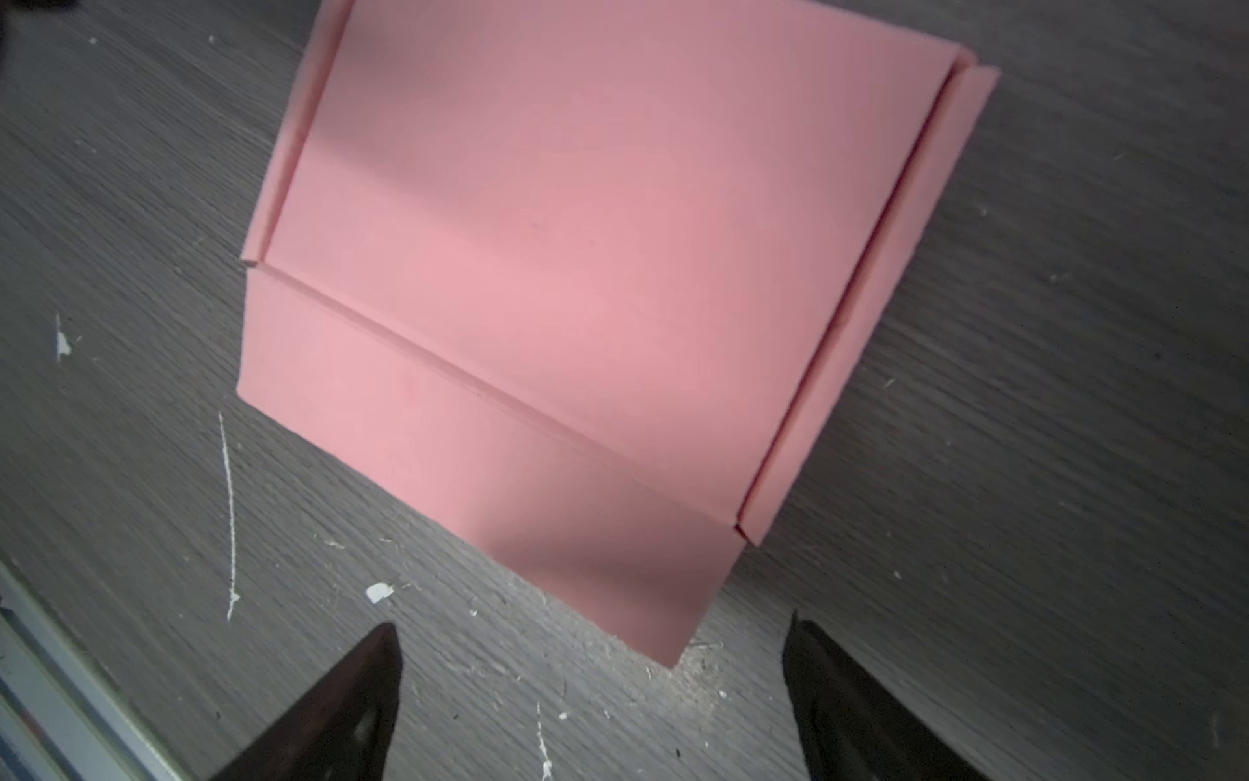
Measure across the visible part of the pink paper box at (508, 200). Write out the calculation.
Physical span ≈ 15.4 cm
Opposite edges: (293, 92), (849, 373)
Span in the image = sqrt((849 - 293)^2 + (373 - 92)^2) = 623 px
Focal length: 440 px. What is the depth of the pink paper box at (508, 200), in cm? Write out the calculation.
Distance from the camera = focal length * physical span / span in the image = 440 * 15.4 / 623 = 10.9 cm
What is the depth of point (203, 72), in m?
0.18
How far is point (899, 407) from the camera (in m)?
0.12
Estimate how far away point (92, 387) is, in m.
0.20
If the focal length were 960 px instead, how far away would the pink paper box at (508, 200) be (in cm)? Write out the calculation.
Distance from the camera = focal length * physical span / span in the image = 960 * 15.4 / 623 = 23.7 cm
